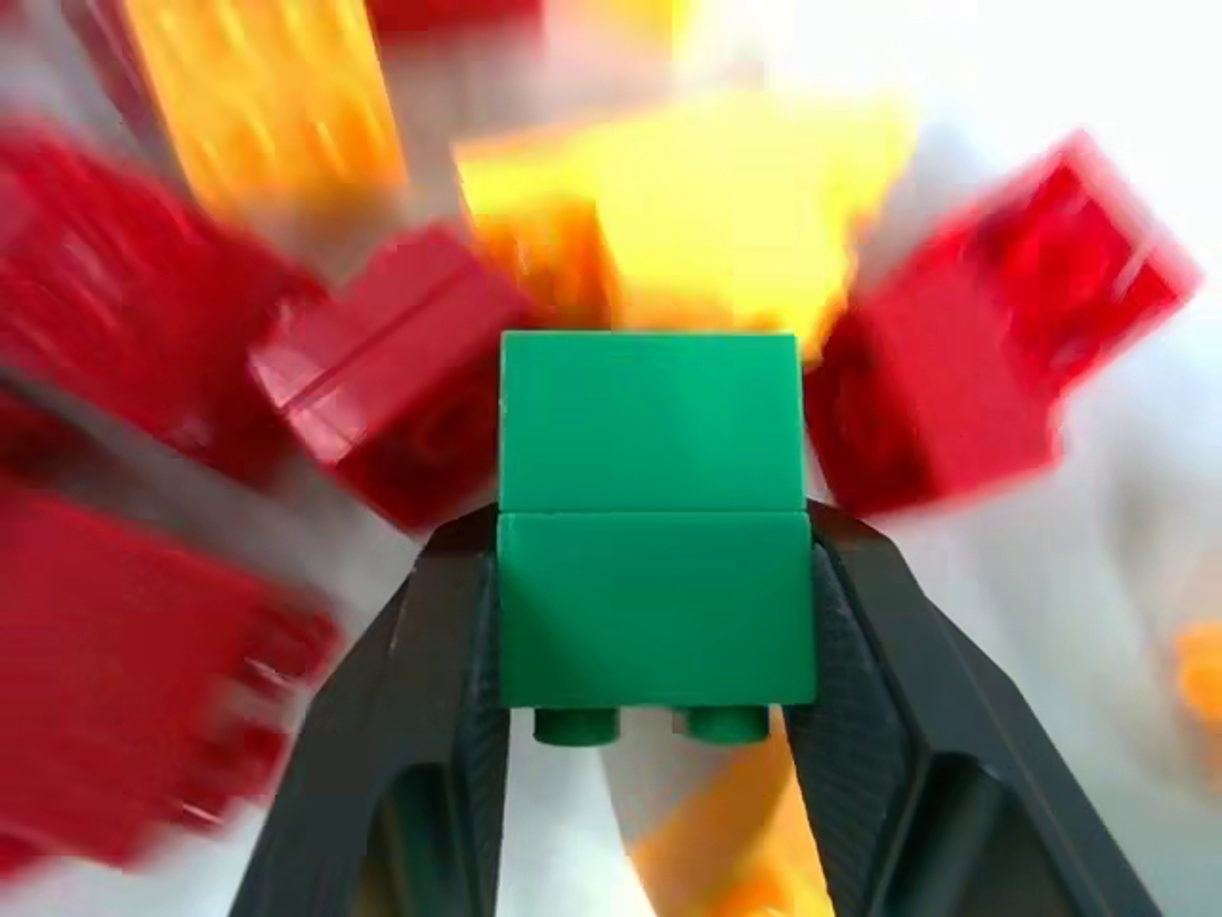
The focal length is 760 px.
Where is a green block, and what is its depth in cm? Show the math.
Pixel: (652, 440)
Edges: (501, 421), (800, 421)
Span in pixels = 800 − 501 = 299 px
Physical span ≈ 3.2 cm
Distance = focal length × physical span / span in pixels = 760 × 3.2 / 299 = 8.1 cm
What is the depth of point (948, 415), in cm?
10.0
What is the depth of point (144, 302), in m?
0.092
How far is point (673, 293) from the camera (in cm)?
9.5
